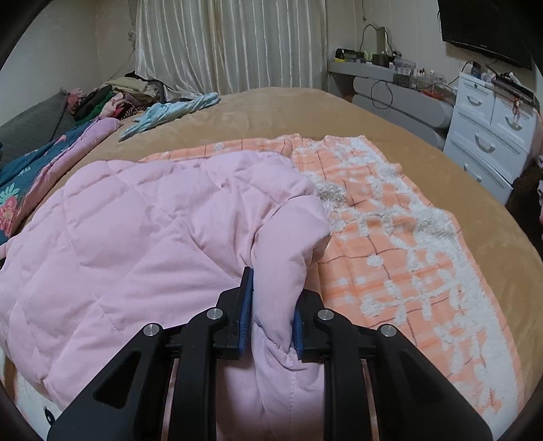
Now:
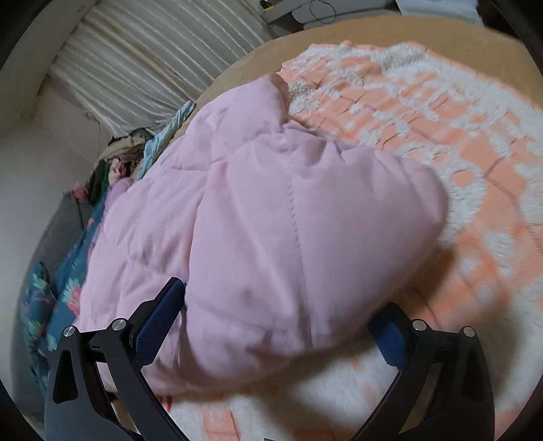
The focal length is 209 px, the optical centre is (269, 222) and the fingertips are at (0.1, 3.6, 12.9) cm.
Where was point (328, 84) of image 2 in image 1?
[364, 213]
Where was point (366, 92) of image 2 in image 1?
[391, 247]
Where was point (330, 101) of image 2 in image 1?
[356, 235]
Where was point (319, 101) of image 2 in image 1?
[346, 224]
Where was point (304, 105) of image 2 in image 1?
[330, 216]
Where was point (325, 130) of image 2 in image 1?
[338, 273]
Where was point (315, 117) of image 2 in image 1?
[334, 243]
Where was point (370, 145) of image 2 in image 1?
[367, 315]
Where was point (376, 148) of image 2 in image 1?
[370, 321]
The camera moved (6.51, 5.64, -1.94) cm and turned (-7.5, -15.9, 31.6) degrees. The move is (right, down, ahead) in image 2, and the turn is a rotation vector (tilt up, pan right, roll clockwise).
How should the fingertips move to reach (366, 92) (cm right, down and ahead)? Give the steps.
Same point in image 1: (391, 247)
Lens distortion: noticeable, but triangulation still works here
Corrected for the turn = (391, 247) rotated by (7.5, 15.9, -31.6) degrees = (472, 120)
Disparity in x = 472 - 366 = 106 px
Pixels from centre = 472 - 269 = 203 px
Depth = (focal length · move right - pixels from centre · move ahead) / disparity = (209 · 6.51 - 203 · (-1.94)) / 106 = (1360.59 - (-393.82)) / 106 = 1754.41 / 106 = 16.6 cm
Right of the camera ≈ 9.9 cm
Down from the camera ≈ -13.4 cm
Offset = (right, down, depth) - fingertips = (9.9, -13.4, 16.6) - (0.1, 3.6, 12.9) = (9.8, -17.0, 3.7) cm
Would the fingertips close on that exact spot? no
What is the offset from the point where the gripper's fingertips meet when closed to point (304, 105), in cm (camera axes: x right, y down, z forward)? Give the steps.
Same point in image 1: (330, 216)
Lens distortion: noticeable, but triangulation still works here
Corrected for the turn = (330, 216) rotated by (7.5, 15.9, -31.6) degrees = (377, 134)
Disparity in x = 377 - 304 = 73 px
Pixels from centre = 377 - 269 = 108 px
Depth = (focal length · move right - pixels from centre · move ahead) / disparity = (209 · 6.51 - 108 · (-1.94)) / 73 = (1360.59 - (-209.52)) / 73 = 1570.11 / 73 = 21.5 cm
Right of the camera ≈ 4.1 cm
Down from the camera ≈ -13.8 cm
Offset = (right, down, depth) - fingertips = (4.1, -13.8, 21.5) - (0.1, 3.6, 12.9) = (4.0, -17.4, 8.6) cm
Would the fingertips close on that exact spot? no
